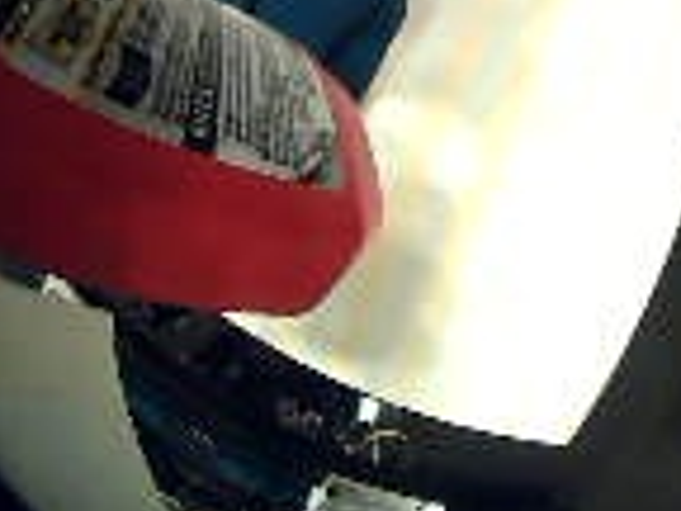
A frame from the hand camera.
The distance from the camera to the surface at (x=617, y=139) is 26.0 cm.
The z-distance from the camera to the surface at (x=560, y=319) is 33.8 cm.
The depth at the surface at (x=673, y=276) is 83.8 cm.
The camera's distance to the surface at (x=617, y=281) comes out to 30.7 cm.
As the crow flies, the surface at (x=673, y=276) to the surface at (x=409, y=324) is 98.4 cm.
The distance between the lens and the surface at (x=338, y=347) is 42.6 cm.
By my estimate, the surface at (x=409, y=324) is 38.8 cm from the camera.
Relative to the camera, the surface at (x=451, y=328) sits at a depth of 37.6 cm.
